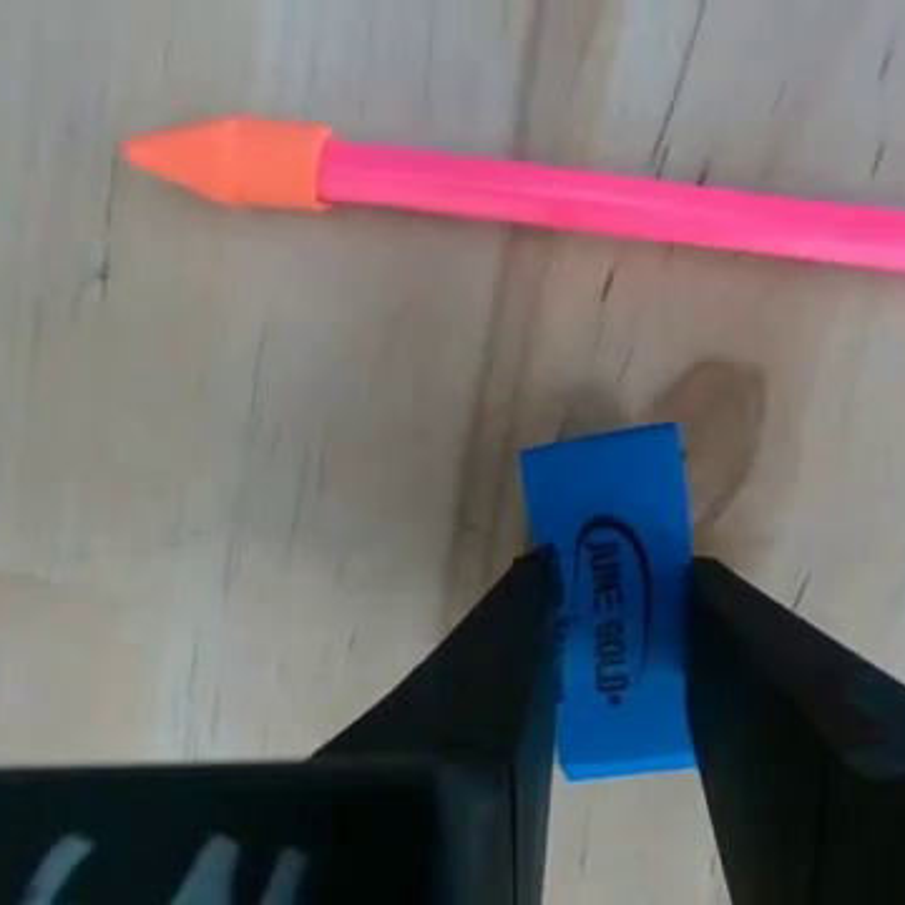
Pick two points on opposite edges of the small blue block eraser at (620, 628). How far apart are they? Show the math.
True span ≈ 4.1 cm
Endpoints: (599, 433), (637, 775)
Span in the image = √((637 − 599)² + (775 − 433)²) = 344 px
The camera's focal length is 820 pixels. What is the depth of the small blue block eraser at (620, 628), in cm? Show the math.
Depth = focal length × true span / span in the image = 820 × 4.1 / 344 = 9.8 cm
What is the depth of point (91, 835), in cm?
3.6
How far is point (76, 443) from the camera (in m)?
0.109
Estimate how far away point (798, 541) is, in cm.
11.0
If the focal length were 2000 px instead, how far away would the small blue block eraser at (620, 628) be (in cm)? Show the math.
Depth = focal length × true span / span in the image = 2000 × 4.1 / 344 = 23.8 cm
